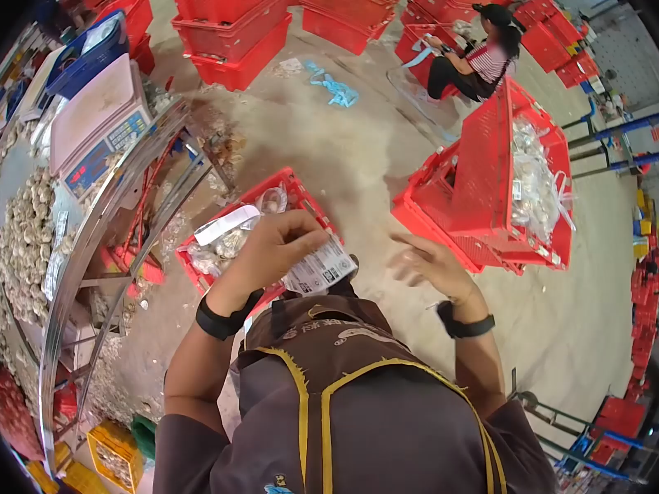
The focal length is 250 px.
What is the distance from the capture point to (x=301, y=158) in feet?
4.788

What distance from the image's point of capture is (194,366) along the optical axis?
259mm

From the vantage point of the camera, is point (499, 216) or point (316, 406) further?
point (499, 216)

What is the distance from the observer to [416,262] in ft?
1.135

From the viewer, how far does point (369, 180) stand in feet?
4.932

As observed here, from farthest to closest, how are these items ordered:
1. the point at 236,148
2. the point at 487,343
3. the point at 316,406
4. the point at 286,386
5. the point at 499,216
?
the point at 236,148 > the point at 499,216 > the point at 487,343 > the point at 286,386 > the point at 316,406

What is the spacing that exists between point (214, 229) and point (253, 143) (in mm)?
653

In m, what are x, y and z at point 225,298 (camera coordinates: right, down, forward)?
(-0.116, 0.057, 0.262)

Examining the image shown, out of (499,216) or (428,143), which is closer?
(499,216)

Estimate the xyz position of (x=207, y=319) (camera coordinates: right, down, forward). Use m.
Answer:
(-0.144, 0.085, 0.264)

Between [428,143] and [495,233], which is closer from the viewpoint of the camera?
[495,233]

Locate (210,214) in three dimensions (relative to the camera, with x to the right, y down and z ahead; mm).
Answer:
(-669, -182, 1299)

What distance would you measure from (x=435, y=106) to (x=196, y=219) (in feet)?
6.081

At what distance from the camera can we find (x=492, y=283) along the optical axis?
5.479 feet

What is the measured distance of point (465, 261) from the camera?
1.234 meters

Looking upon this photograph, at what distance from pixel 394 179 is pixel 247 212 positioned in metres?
0.966

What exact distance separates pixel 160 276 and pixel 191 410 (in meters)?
1.260

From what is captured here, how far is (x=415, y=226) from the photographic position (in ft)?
4.208

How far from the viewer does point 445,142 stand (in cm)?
165.7

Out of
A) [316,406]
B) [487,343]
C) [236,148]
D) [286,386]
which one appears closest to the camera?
[316,406]

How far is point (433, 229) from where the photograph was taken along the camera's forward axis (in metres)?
1.212

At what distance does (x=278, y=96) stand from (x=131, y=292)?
4.928ft

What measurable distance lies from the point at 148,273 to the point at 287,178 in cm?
98.0
